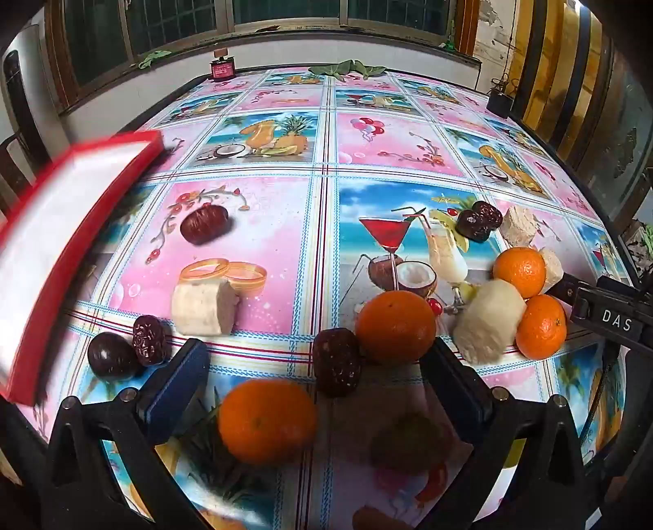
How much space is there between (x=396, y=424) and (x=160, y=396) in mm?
95

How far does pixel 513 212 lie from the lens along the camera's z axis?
146mm

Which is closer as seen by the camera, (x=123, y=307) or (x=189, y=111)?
(x=123, y=307)

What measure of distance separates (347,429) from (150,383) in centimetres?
8.1

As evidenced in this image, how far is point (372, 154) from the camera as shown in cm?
21.4

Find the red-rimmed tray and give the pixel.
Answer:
(61, 228)

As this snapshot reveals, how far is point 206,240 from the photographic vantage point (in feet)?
0.50

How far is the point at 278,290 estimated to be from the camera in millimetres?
132

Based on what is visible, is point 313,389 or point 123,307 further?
point 123,307

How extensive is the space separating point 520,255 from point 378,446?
128 mm

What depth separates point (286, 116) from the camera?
0.27m

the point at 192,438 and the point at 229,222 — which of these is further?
the point at 229,222

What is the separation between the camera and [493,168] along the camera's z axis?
21.9 centimetres

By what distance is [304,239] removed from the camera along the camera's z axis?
153mm

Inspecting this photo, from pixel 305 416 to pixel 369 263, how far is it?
9.2 cm

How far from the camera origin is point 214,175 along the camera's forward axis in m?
0.20

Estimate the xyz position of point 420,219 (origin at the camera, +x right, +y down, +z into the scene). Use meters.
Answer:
(0.075, -0.034, 0.164)

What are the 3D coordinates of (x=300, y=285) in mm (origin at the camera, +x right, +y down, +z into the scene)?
(-7, 10, 134)
